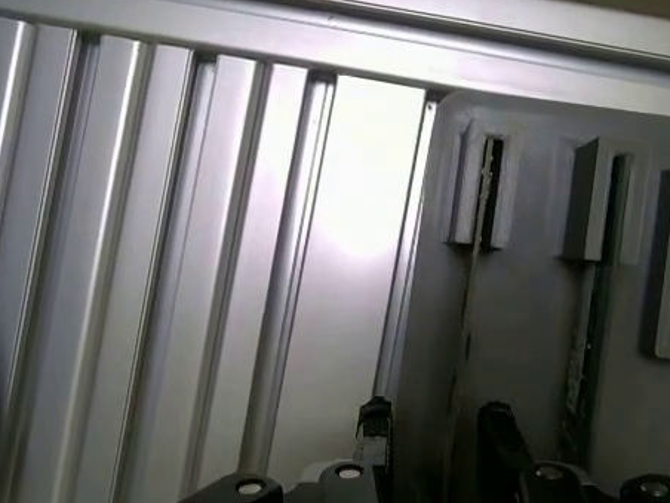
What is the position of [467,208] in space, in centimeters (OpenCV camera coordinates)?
(3.7, -1.2, 16.2)

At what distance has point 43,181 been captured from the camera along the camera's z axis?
19.9 cm

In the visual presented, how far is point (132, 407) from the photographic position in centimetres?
19.7

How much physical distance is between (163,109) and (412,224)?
0.09m

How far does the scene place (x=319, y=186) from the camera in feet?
0.63

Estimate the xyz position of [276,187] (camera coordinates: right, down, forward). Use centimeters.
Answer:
(-1.9, -2.1, 19.3)

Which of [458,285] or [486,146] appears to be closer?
[486,146]

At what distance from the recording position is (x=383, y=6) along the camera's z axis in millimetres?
189

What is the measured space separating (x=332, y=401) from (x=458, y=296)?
5.3cm

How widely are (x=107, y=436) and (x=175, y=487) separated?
2.8 cm

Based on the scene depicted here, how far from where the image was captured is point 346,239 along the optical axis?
0.19 meters

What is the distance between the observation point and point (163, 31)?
19.5cm

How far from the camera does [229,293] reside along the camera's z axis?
0.19 m

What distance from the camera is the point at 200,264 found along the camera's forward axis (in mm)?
195

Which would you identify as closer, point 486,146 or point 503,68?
point 486,146

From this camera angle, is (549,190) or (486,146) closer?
(486,146)

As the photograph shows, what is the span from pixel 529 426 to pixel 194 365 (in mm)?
109

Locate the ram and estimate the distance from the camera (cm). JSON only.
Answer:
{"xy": [469, 331], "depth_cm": 18.0}
